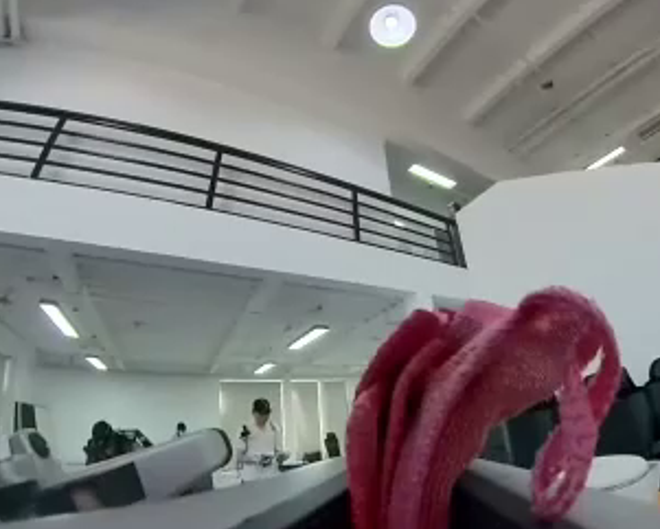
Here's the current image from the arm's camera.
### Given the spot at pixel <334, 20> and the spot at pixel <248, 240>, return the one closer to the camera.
The spot at pixel <248, 240>

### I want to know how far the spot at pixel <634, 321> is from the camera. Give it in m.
2.13 m

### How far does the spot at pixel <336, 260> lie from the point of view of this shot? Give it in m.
3.21 m

